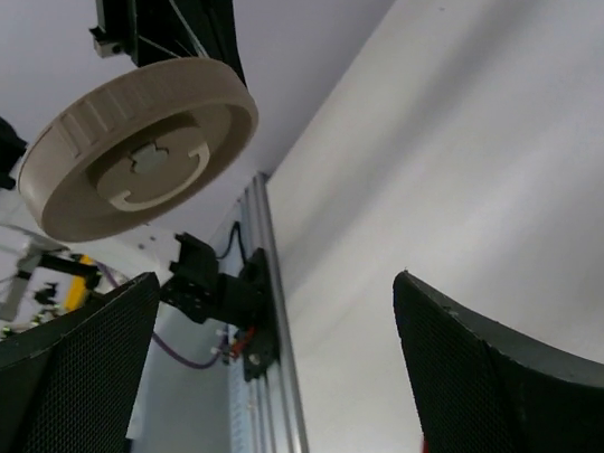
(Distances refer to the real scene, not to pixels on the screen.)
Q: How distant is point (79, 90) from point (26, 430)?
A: approx. 73 cm
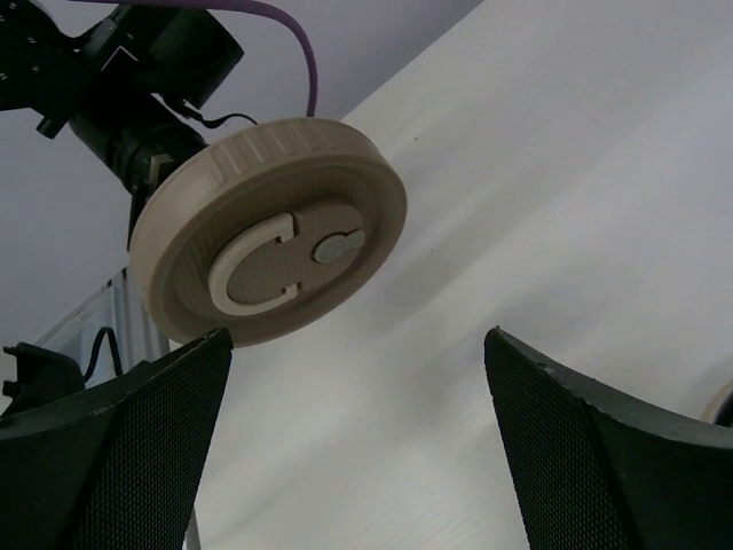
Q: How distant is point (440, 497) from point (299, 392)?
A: approx. 15 cm
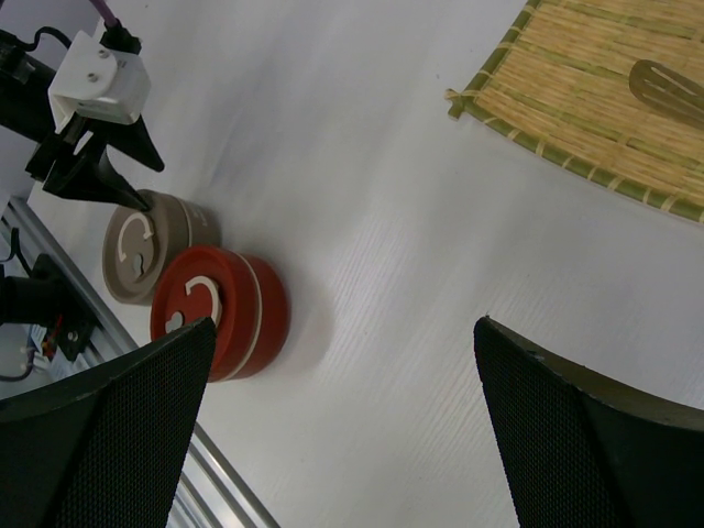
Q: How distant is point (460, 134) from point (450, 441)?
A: approx. 22 cm
